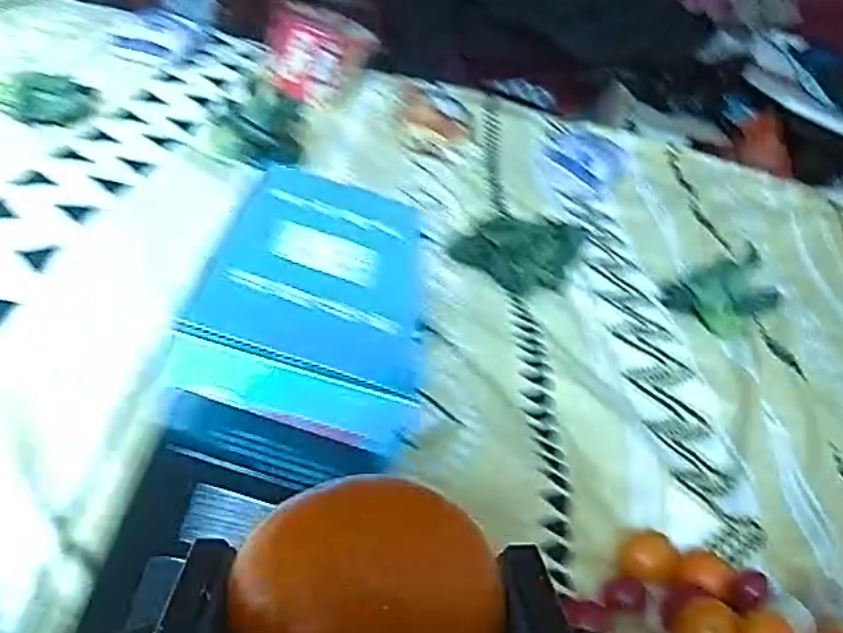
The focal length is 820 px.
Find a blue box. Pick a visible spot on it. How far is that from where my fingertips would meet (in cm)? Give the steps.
Where the fingertips would meet: pixel (374, 571), depth ≈ 13.1 cm
Blue box: pixel (300, 321), depth ≈ 27.7 cm
Ahead = object depth − fingertip depth = 27.7 − 13.1 = 14.6 cm
Right of the fingertips ≈ -2.6 cm
Down from the fingertips ≈ -4.7 cm
Distance = √(ahead² + right² + down²) = √(14.6² + (-2.6)² + (-4.7)²) = 15.6 cm
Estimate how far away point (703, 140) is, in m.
1.450
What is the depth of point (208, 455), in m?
0.236
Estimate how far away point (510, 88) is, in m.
1.510
